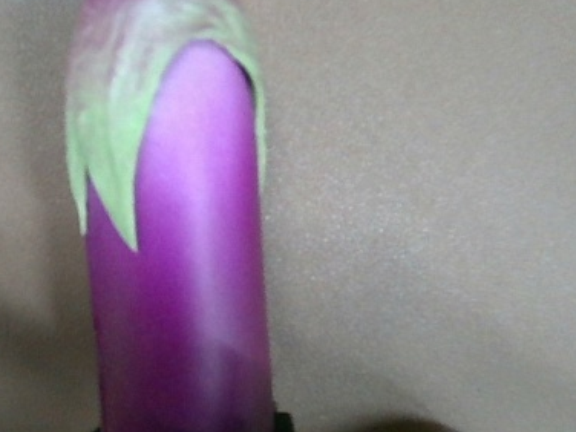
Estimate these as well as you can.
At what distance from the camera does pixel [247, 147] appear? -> The depth is 10.9 centimetres.
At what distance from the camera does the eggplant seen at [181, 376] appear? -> The depth is 10.6 centimetres.
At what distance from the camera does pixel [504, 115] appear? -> The depth is 15.9 centimetres.
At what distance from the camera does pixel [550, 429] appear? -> The depth is 18.5 centimetres.
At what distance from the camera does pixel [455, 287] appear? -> The depth is 16.5 centimetres.
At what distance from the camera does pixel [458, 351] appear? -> The depth is 16.9 centimetres.
